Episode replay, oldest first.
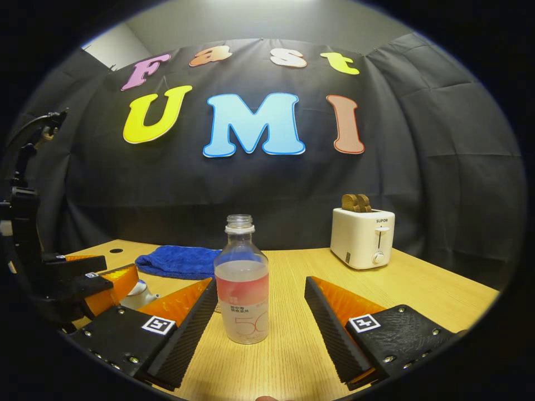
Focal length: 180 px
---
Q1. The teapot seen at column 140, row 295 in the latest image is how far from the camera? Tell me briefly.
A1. Somewhere near 17.3 cm.

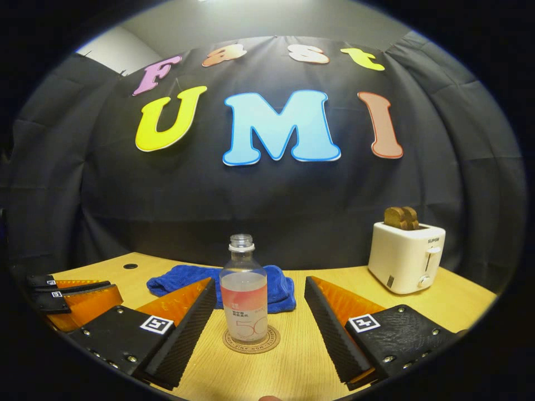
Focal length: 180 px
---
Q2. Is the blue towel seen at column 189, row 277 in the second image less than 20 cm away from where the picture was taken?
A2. no

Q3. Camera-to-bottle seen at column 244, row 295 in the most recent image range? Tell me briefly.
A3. 17.3 cm, roughly.

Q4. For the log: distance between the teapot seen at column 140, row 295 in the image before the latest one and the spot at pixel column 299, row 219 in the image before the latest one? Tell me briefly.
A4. ~52.0 cm

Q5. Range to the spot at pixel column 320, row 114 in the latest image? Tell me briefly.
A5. About 49.0 cm.

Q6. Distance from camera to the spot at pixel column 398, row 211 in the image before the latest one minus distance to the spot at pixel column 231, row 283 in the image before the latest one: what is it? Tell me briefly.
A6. Close to 42.0 cm.

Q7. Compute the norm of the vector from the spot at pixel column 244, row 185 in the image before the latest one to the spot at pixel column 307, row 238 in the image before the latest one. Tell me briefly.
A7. About 29.8 cm apart.

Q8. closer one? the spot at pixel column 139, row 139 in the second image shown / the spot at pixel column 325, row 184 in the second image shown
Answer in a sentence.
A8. The spot at pixel column 325, row 184 in the second image shown is closer.

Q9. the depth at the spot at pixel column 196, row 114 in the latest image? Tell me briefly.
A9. Estimated at 54.7 cm.

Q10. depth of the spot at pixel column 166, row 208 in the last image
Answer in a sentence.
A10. The spot at pixel column 166, row 208 in the last image sits about 56.1 cm away.

